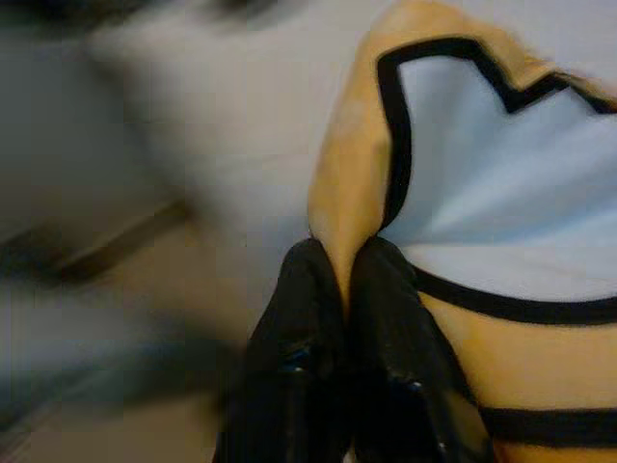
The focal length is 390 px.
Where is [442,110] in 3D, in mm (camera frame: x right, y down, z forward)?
(34, -30, 98)

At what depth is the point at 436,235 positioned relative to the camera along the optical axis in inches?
4.05

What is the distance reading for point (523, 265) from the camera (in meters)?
0.09

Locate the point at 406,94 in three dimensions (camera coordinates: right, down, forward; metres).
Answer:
(0.024, -0.033, 0.095)

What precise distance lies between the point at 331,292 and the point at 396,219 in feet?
0.12

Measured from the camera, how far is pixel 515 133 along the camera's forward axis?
103mm

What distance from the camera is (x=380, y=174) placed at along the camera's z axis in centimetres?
8.6

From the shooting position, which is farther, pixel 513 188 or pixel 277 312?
pixel 513 188

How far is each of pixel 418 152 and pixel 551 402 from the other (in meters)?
0.06

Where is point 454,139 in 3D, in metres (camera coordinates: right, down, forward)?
(0.038, -0.023, 0.100)

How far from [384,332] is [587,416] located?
0.04 metres

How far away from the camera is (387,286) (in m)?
0.07

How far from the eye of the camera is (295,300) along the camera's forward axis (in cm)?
6.9

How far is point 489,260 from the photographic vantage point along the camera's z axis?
0.10 m

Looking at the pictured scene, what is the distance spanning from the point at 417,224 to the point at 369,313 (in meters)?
0.04

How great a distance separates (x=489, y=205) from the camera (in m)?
0.10

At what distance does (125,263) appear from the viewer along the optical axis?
83.8 cm

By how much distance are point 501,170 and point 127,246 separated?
34.26 inches

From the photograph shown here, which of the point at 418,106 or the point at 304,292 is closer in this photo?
the point at 304,292
